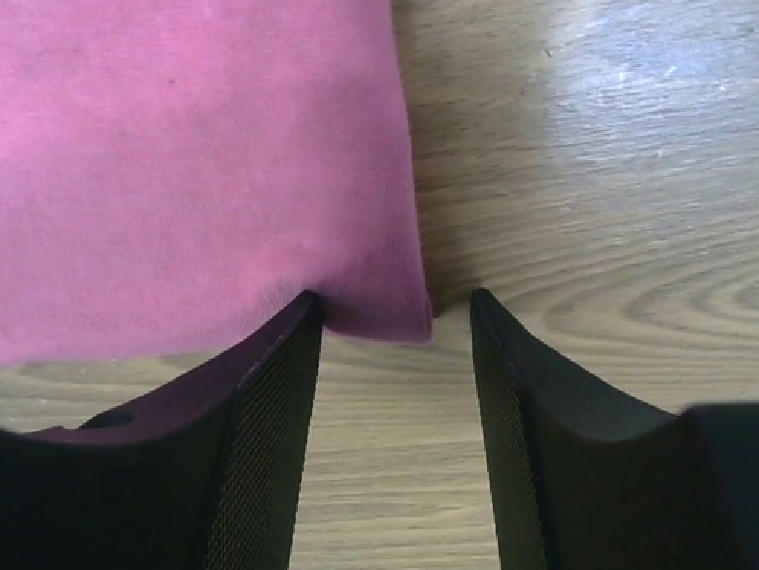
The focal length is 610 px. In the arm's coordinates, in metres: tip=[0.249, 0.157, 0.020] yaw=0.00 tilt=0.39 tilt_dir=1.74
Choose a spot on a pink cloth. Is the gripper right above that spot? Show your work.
Pink cloth: at (170, 130)
Spot straight below the gripper: (395, 298)
Offset right in the picture: about -0.050 m
Offset up in the picture: about 0.044 m
Picture right, in the arm's axes = (cos(yaw), sin(yaw)) = (cos(0.00), sin(0.00)) = (1.000, 0.000)
Picture up, in the arm's axes = (-sin(yaw), cos(yaw)) = (0.000, 1.000)
Move = offset right * picture right + offset up * picture up = -0.050 * (1.000, 0.000) + 0.044 * (0.000, 1.000) = (-0.050, 0.044) m
New position = tip + move = (0.249, 0.157) + (-0.050, 0.044) = (0.199, 0.201) m
Length of the move = sqrt((-0.050)^2 + 0.044^2) = 0.067 m
Lined up (within 0.02 m)? 0.067 >= 0.02, so no
